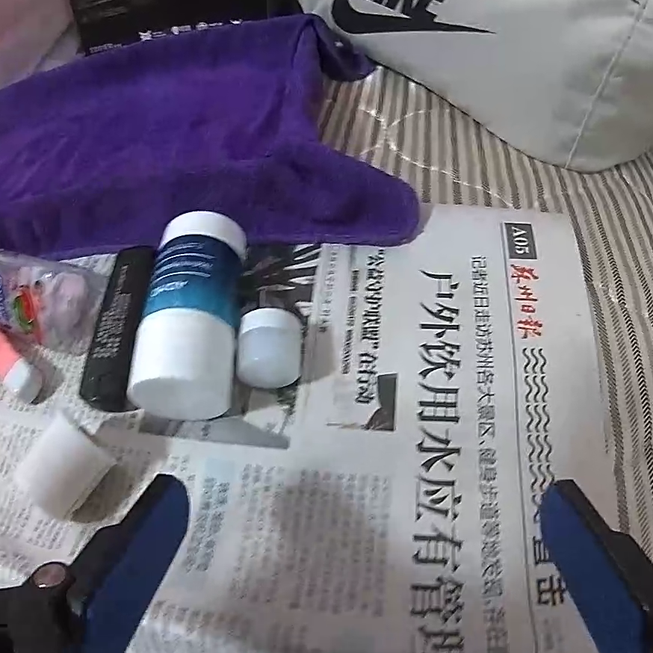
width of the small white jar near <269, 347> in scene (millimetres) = 23
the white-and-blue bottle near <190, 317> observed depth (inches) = 5.7
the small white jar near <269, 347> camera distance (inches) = 6.2
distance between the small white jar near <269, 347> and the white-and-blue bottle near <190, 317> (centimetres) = 2.9
